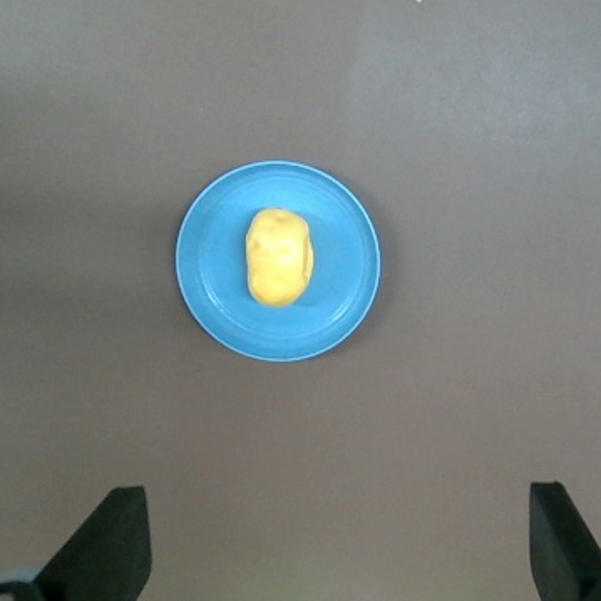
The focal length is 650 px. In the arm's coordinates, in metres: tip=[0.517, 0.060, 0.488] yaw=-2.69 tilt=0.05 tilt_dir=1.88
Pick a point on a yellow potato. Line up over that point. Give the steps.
Yellow potato: at (280, 255)
Spot straight below the gripper: (370, 236)
Offset right in the picture ≈ -0.083 m
Offset up in the picture ≈ -0.011 m
Picture right, in the arm's axes = (cos(yaw), sin(yaw)) = (cos(-2.69), sin(-2.69)) = (-0.900, -0.436)
Picture up, in the arm's axes = (-sin(yaw), cos(yaw)) = (0.436, -0.900)
Move = offset right × picture right + offset up × picture up = -0.083 × (-0.900, -0.436) + (-0.011) × (0.436, -0.900) = (0.070, 0.046) m
Target = tip + move = (0.517, 0.060) + (0.070, 0.046) = (0.587, 0.106) m
Distance to move = √(0.070² + 0.046²) = 0.084 m
Lined up before moving (within 0.02 m)? 0.084 ≥ 0.02, so no
